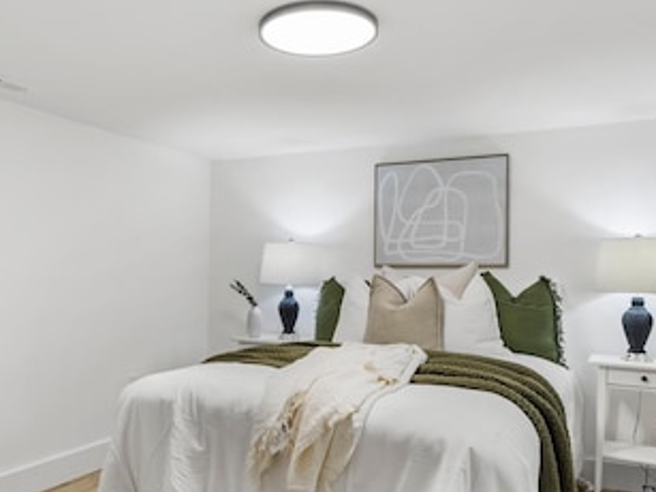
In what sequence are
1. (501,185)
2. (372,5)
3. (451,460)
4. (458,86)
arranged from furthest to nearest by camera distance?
1. (501,185)
2. (458,86)
3. (372,5)
4. (451,460)

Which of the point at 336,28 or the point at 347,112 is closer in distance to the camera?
the point at 336,28

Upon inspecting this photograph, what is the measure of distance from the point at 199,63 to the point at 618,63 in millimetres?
1920

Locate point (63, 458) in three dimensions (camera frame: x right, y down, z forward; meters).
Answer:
(-1.62, 1.30, 3.57)

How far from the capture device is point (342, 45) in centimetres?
251

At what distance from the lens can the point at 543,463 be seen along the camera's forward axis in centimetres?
216

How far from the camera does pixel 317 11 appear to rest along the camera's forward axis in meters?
2.28

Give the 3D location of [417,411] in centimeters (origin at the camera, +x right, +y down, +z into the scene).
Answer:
(30, 56, 205)

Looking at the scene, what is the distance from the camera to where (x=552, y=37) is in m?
2.63

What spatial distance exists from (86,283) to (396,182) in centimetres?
223

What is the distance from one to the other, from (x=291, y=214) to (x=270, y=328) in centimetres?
90

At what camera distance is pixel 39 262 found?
352 centimetres

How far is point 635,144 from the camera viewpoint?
3842mm

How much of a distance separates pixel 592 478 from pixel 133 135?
3.70 m

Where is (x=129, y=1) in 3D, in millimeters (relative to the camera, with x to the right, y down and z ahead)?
(-726, -880, 2249)

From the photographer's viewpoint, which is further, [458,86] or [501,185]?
[501,185]

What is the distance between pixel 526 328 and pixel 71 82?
111 inches

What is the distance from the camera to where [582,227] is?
12.9ft

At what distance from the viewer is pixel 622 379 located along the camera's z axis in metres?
3.36

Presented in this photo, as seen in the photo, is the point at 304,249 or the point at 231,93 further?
the point at 304,249

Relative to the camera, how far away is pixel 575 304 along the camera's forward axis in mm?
3895

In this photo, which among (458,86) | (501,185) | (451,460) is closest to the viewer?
(451,460)

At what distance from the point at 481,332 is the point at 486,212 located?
991 millimetres
